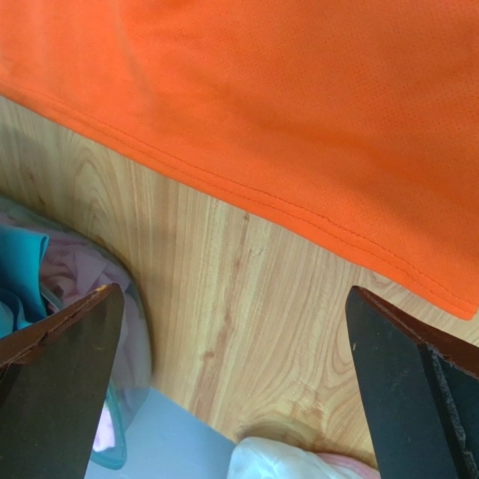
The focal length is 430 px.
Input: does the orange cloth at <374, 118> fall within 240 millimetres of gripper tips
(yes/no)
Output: Yes
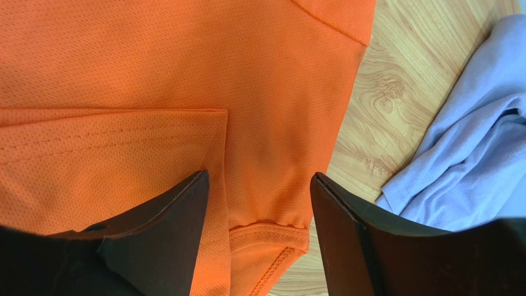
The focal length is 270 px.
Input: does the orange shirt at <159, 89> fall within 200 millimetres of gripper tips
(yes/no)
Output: Yes
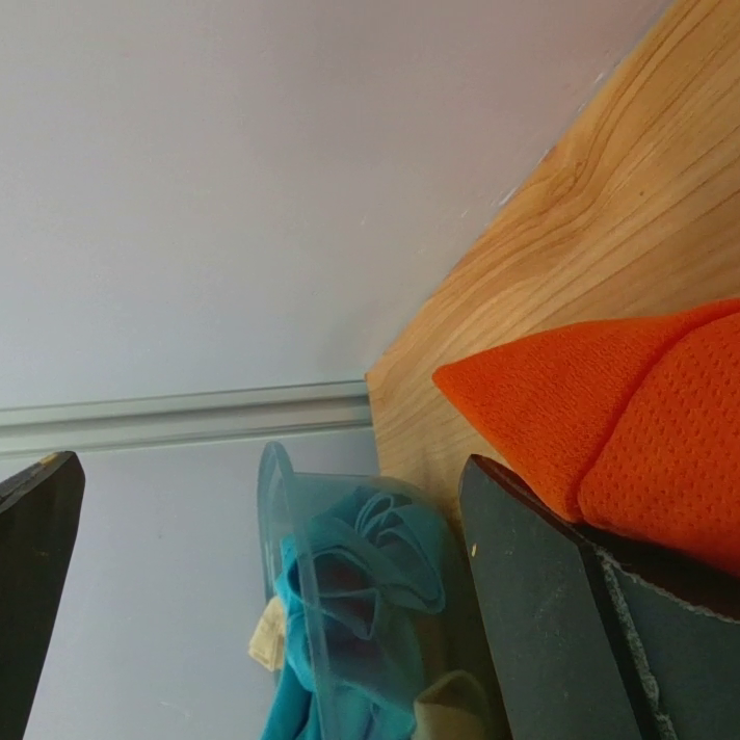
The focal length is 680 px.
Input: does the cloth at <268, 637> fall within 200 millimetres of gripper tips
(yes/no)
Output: No
